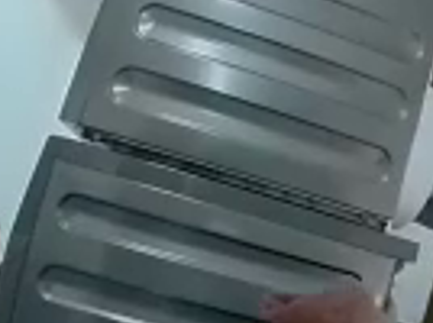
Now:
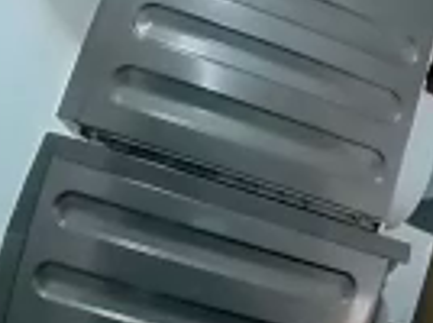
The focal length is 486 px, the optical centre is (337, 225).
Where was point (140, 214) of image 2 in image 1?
[145, 216]
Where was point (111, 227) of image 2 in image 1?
[116, 229]
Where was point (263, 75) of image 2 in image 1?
[267, 74]
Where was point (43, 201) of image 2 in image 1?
[47, 204]
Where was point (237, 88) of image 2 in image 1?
[241, 88]
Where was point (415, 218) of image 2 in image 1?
[424, 216]
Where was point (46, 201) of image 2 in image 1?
[50, 204]
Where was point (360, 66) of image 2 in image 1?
[365, 63]
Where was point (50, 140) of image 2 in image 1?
[53, 143]
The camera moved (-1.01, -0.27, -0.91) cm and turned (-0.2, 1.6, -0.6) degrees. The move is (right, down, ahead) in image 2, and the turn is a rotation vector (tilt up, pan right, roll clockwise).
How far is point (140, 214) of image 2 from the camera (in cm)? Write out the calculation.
In image 1: (145, 216)
Lens distortion: too large to triangulate
Depth ≈ 60.2 cm
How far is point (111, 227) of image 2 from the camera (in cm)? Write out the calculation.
In image 1: (116, 229)
Lens distortion: too large to triangulate
Depth ≈ 59.2 cm
